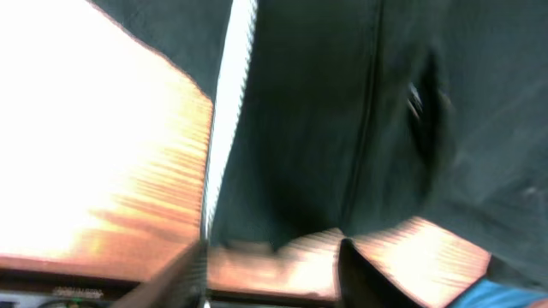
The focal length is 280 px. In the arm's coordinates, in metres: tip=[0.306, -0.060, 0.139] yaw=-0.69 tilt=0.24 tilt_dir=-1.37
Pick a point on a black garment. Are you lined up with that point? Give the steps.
Black garment: pixel (348, 166)
Going straight down, the gripper lands at: (237, 90)
Error right in the picture ~ 0.104 m
Error up in the picture ~ -0.084 m
Picture right, in the arm's axes = (cos(yaw), sin(yaw)) = (cos(-0.69), sin(-0.69)) = (0.771, -0.637)
Picture up, in the arm's axes = (-sin(yaw), cos(yaw)) = (0.637, 0.771)
Move = error right * picture right + error up * picture up = 0.104 * (0.771, -0.637) + (-0.084) * (0.637, 0.771) = (0.027, -0.131) m
Target = tip + move = (0.306, -0.060) + (0.027, -0.131) = (0.333, -0.191) m
Distance to move = sqrt(0.027**2 + (-0.131)**2) = 0.134 m
Lined up (within 0.02 m)? 0.134 >= 0.02, so no
